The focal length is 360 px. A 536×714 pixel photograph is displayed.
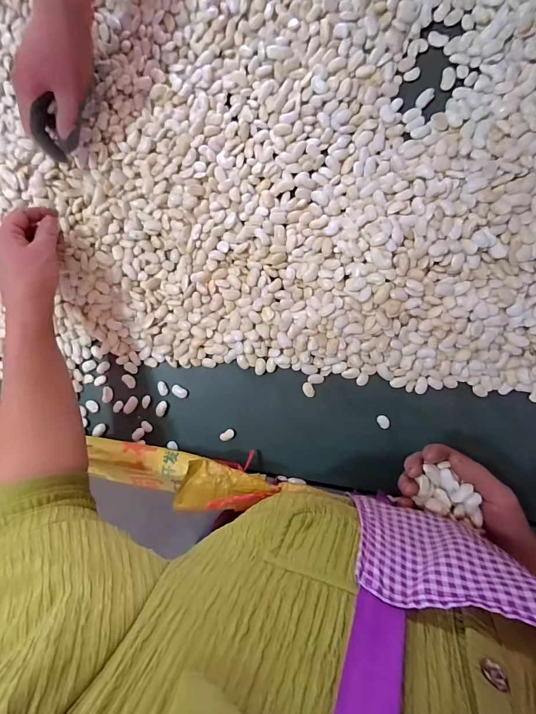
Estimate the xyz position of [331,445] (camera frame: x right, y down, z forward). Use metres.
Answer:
(0.073, 0.102, 0.428)

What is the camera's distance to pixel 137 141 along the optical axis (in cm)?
43.2

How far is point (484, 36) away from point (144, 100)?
0.375m

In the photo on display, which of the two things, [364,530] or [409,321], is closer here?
[364,530]

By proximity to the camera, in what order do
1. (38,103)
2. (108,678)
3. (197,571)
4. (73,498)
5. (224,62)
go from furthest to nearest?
(224,62) > (38,103) > (73,498) > (197,571) > (108,678)

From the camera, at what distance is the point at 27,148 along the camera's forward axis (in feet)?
1.456

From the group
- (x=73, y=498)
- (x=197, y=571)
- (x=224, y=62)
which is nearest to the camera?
(x=197, y=571)

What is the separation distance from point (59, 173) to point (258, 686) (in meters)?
0.545

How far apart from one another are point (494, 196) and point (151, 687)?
1.493ft

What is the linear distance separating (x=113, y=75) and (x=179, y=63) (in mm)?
80

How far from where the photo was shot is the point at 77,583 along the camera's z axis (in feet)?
0.729

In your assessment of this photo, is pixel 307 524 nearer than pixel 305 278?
Yes

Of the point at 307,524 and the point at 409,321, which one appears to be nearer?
the point at 307,524

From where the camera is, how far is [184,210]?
0.433 metres

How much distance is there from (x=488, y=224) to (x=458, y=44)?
0.666 feet

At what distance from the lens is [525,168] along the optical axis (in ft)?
1.160

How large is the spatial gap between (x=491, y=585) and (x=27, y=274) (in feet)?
1.487

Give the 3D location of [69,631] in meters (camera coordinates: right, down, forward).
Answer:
(-0.100, 0.138, 0.185)

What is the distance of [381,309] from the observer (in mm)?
393

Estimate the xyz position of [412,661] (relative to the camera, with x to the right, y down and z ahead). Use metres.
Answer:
(0.073, 0.154, 0.191)

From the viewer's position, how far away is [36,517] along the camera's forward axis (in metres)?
0.290

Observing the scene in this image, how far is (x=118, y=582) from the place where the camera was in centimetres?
22.3

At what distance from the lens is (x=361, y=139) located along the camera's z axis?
0.404m
